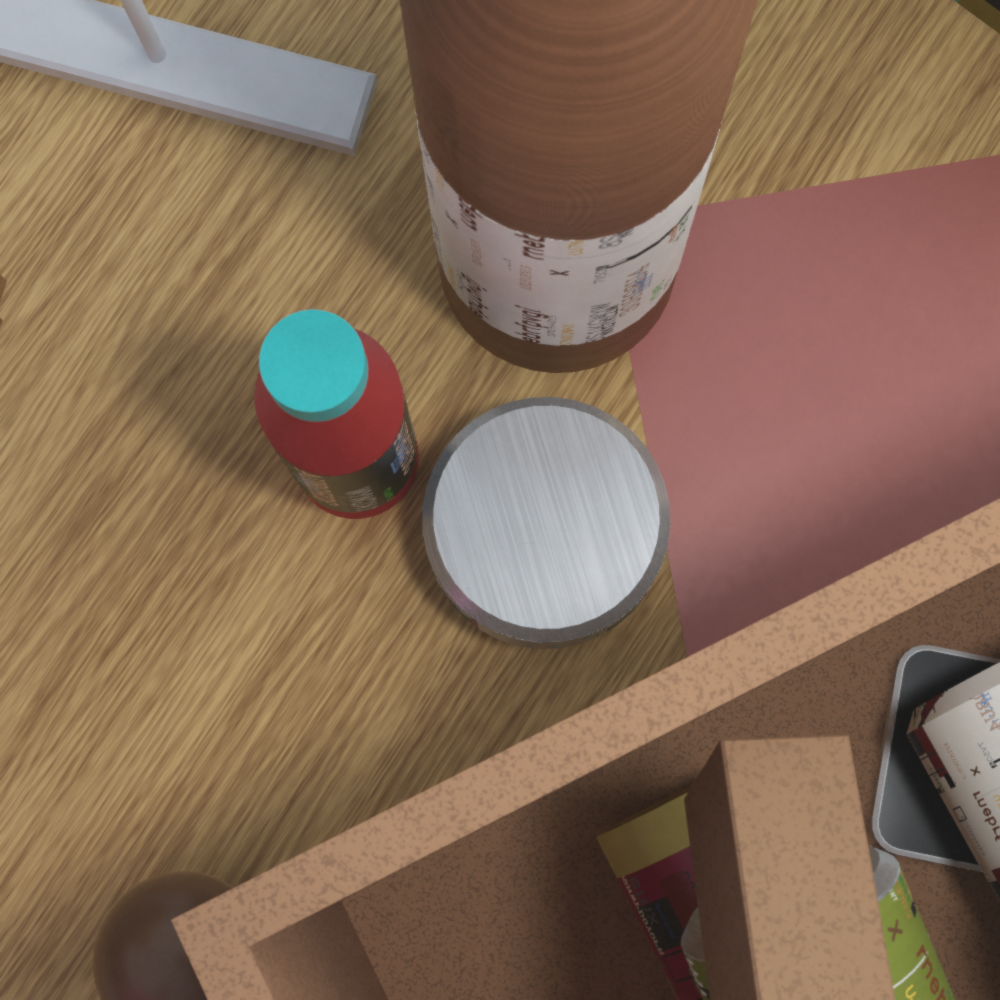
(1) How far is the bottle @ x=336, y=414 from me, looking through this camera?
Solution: 52.1 cm
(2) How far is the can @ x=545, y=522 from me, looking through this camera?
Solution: 61.3 cm
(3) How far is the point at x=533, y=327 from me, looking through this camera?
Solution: 59.9 cm
